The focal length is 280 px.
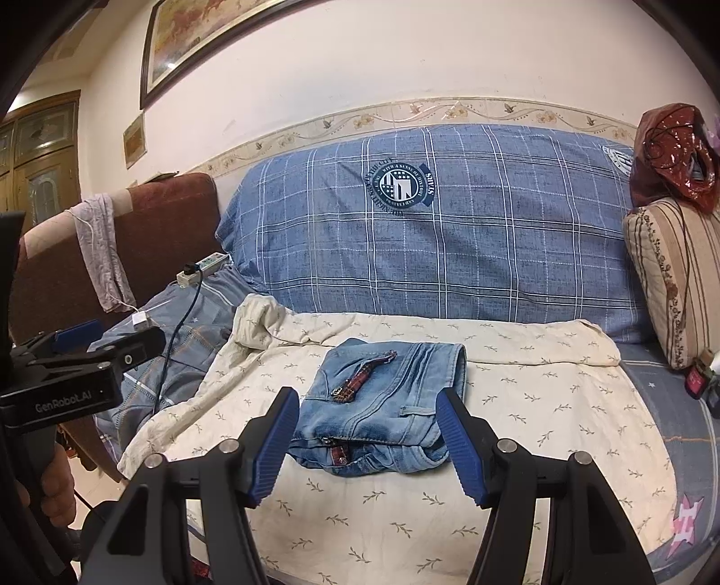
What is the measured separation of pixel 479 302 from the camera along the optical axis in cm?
53.5

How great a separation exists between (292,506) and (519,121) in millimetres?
1049

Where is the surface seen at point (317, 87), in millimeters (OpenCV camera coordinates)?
(-162, -794, 708)

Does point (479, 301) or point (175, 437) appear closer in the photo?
point (175, 437)

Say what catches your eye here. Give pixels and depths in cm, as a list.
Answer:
- cream leaf-print sheet (518, 405): 33.0 cm
- blue plaid cushion (450, 252): 53.9 cm

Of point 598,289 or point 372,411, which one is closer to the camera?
point 372,411

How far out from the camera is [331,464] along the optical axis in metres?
0.283

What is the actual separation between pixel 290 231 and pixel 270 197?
12.8 centimetres

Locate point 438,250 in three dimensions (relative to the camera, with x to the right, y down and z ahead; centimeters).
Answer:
(15.6, -13.4, 54.7)

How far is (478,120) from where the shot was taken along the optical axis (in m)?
0.633

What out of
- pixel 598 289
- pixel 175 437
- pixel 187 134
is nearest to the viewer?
pixel 175 437

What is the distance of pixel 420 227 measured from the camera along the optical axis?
0.553 metres

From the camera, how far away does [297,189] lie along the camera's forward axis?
2.109 feet

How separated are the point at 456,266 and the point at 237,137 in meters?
0.995

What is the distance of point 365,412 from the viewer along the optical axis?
11.99 inches

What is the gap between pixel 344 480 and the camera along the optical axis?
0.939 feet

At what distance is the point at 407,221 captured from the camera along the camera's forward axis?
0.560 m

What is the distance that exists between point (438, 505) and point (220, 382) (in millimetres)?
420
